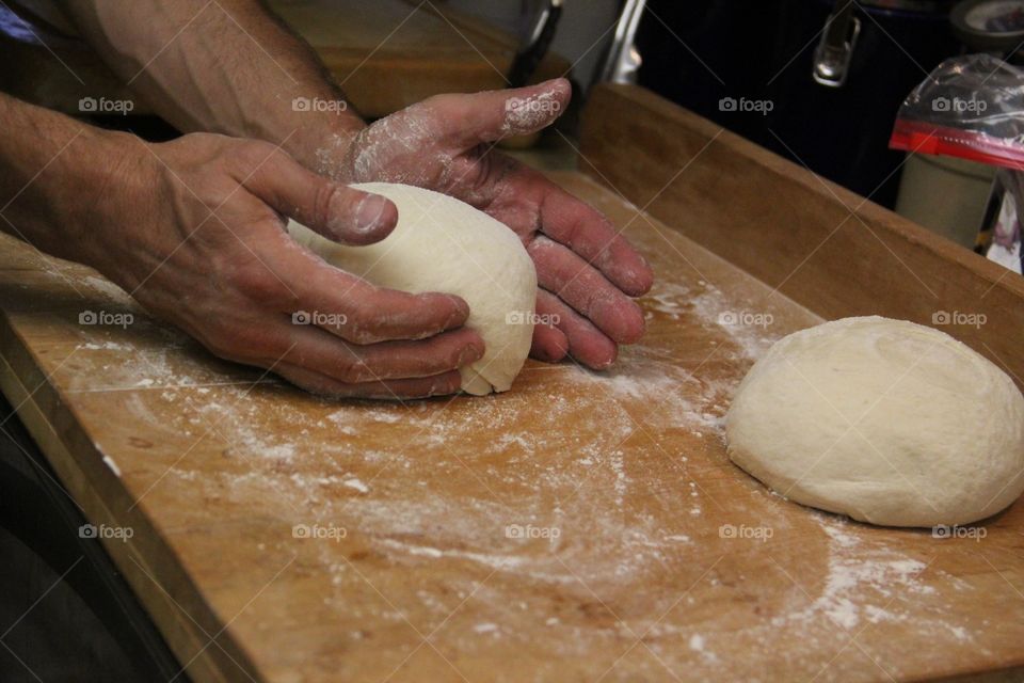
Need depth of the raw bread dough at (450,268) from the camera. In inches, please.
Approximately 32.5 inches
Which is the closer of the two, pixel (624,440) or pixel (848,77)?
Pixel (624,440)
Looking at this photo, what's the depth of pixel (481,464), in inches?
Approximately 30.5 inches
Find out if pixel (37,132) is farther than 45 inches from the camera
No
